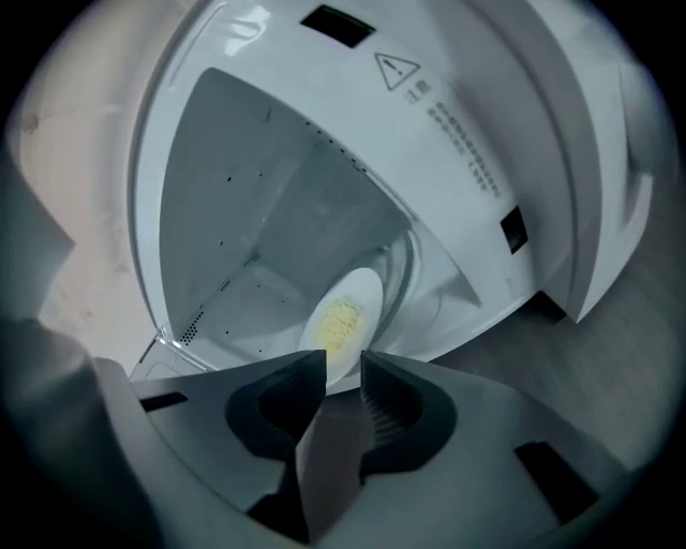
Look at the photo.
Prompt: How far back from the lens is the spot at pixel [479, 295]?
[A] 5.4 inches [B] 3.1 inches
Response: B

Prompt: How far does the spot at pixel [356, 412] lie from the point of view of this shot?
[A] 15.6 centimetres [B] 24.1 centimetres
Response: A

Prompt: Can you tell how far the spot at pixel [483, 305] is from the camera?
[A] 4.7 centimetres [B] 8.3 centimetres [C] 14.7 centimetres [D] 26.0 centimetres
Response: B

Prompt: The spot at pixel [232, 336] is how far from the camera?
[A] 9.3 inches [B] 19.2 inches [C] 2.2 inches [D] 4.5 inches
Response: A

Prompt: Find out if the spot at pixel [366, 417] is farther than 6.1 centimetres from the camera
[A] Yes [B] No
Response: A

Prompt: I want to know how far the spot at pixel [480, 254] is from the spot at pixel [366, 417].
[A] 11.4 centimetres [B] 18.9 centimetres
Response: B

